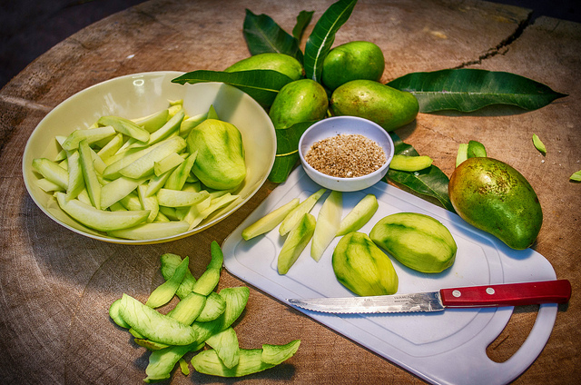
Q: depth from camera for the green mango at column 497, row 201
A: I'd estimate 0.403 m.
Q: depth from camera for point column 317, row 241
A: I'd estimate 0.418 m.
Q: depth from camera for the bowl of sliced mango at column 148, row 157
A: I'd estimate 0.416 m.
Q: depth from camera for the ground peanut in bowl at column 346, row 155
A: I'd estimate 0.465 m.
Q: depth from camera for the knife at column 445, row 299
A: I'd estimate 0.376 m.
